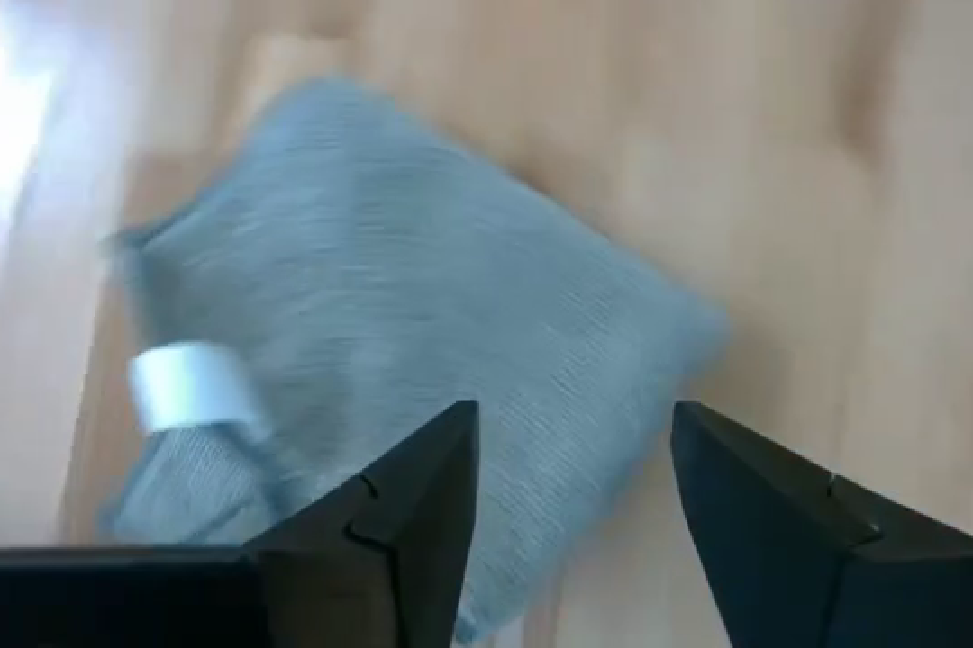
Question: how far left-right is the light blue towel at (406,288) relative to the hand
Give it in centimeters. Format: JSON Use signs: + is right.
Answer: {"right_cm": -5.5}

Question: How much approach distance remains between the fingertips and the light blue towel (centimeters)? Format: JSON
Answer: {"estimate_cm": 10.0}

